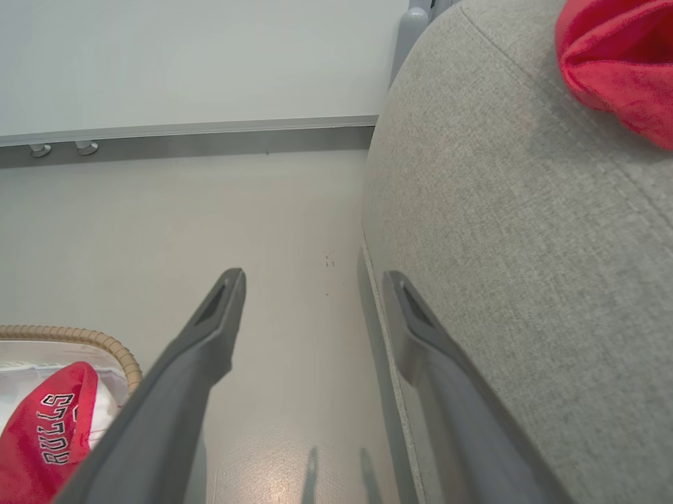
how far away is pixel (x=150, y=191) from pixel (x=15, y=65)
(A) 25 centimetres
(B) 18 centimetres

(A)

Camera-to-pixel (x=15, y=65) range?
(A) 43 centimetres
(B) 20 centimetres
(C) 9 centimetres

(A)

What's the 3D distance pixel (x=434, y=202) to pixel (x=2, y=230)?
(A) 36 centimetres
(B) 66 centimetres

(B)

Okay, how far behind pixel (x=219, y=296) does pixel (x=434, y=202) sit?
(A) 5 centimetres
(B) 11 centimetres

(B)

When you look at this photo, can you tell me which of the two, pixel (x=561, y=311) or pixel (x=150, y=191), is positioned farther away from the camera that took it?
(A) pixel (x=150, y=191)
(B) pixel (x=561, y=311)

(A)

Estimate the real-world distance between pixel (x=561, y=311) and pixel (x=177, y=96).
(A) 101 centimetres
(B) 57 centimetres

(B)

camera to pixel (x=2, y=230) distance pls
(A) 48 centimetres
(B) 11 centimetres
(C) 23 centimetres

(A)

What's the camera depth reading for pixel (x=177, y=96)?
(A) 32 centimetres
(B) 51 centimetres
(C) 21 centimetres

(B)

